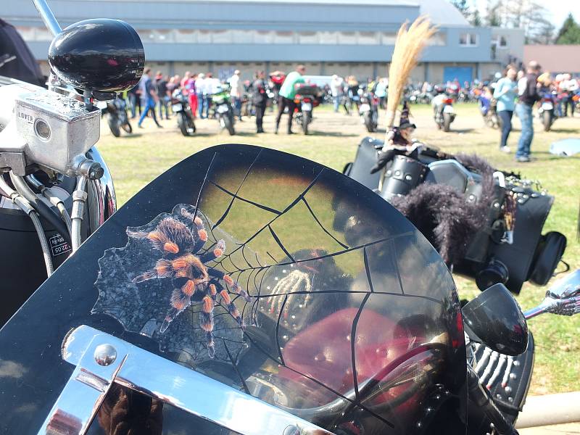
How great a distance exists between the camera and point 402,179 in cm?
386

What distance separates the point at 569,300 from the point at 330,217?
1.20 m

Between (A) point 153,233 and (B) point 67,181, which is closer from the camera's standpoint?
(A) point 153,233

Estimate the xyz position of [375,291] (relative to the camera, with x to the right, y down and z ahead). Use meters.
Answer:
(0.14, 0.13, 1.13)

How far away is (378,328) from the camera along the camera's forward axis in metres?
1.11

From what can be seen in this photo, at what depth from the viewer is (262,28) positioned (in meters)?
49.8

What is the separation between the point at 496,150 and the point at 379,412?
13.2 metres

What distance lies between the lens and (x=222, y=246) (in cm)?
111

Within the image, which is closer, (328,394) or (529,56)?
(328,394)

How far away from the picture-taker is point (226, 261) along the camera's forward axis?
1102 millimetres

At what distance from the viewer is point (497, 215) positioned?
3.65m

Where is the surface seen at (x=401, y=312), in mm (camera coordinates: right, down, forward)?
(189, 161, 1139)

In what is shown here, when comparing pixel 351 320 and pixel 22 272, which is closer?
pixel 351 320

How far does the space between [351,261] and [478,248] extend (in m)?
2.74

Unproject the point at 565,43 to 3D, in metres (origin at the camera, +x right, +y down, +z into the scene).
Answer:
(30.78, -19.46, 74.62)

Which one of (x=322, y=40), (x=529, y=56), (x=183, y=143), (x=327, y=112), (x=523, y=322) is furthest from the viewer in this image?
(x=529, y=56)

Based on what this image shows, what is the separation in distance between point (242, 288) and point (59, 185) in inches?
36.0

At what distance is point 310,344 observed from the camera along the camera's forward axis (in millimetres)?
1060

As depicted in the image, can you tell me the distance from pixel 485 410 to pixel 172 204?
2.74 feet

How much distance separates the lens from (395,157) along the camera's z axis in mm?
3980

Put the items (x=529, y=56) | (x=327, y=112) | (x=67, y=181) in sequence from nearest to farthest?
(x=67, y=181) → (x=327, y=112) → (x=529, y=56)

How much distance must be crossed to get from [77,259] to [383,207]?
0.54 metres

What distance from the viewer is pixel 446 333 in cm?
120
